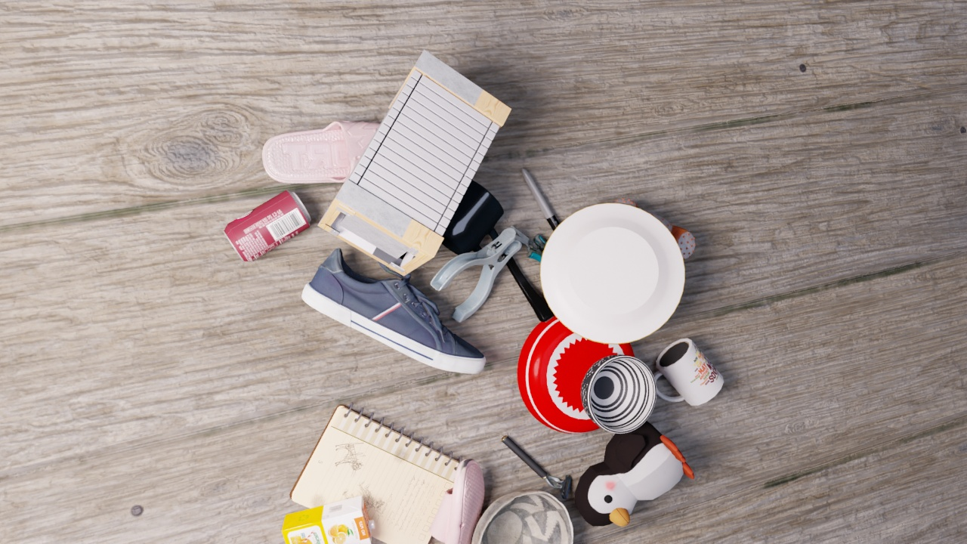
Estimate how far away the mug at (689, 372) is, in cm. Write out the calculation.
Opposite edges: (654, 378), (723, 378)
Real size parallel to the image plane ≈ 11.9 cm
Size in pixels = 723 - 654 = 69 px
Focal length ≈ 690 px
Depth = focal length * real size / size in pixels = 690 * 11.9 / 69 = 119.0 cm
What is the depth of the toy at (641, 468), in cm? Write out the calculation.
Opposite edges: (577, 510), (673, 442)
Real size parallel to the image plane ≈ 19.2 cm
Size in pixels = sqrt((673 - 577)^2 + (510 - 442)^2) = 118 px
Depth = focal length * real size / size in pixels = 690 * 19.2 / 118 = 112.3 cm
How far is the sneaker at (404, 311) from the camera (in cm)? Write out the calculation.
Opposite edges: (313, 275), (485, 359)
Real size parallel to the image plane ≈ 28.7 cm
Size in pixels = sqrt((485 - 313)^2 + (359 - 275)^2) = 191 px
Depth = focal length * real size / size in pixels = 690 * 28.7 / 191 = 103.7 cm
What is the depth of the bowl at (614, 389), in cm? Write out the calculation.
Opposite edges: (618, 355), (618, 434)
Real size parallel to the image plane ≈ 12.5 cm
Size in pixels = 434 - 355 = 79 px
Depth = focal length * real size / size in pixels = 690 * 12.5 / 79 = 109.2 cm
